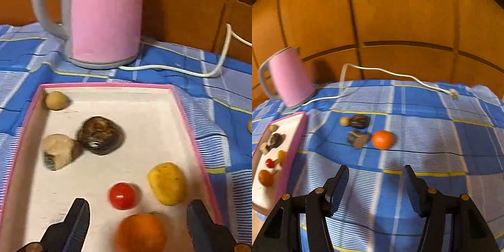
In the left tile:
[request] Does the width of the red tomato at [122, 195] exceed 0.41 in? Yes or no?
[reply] yes
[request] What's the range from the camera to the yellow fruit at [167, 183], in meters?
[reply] 0.219 m
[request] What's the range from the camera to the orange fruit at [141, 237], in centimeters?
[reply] 16.5 cm
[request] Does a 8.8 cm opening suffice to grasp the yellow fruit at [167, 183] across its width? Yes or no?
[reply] yes
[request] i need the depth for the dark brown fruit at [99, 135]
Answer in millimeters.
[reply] 252 mm
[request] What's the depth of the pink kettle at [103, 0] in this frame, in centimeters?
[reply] 30.9 cm
